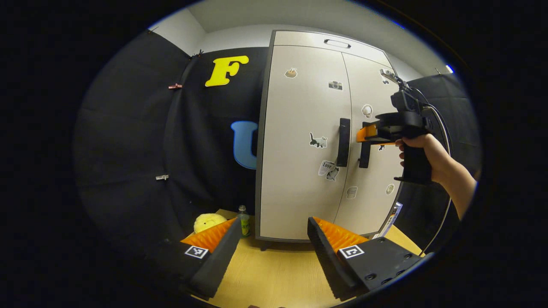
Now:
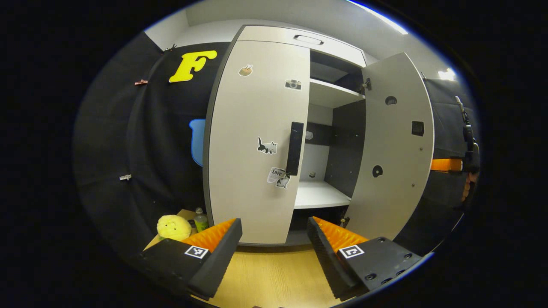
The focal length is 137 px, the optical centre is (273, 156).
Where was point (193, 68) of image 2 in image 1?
[228, 73]
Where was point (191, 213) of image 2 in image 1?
[229, 212]
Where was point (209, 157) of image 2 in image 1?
[263, 151]
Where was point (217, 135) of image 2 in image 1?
[271, 131]
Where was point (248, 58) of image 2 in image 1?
[290, 62]
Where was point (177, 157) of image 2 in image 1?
[219, 157]
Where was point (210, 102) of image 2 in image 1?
[262, 101]
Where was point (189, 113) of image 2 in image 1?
[229, 116]
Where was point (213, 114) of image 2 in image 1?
[266, 111]
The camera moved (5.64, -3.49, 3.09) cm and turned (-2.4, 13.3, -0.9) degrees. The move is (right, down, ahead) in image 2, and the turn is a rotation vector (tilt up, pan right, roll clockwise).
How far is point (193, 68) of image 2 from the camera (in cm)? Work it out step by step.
Same point in image 1: (228, 73)
Lens distortion: too large to triangulate
Depth by eye ≈ 58.4 cm
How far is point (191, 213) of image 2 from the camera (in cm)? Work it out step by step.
Same point in image 1: (229, 212)
Lens distortion: too large to triangulate
Depth by eye ≈ 73.9 cm
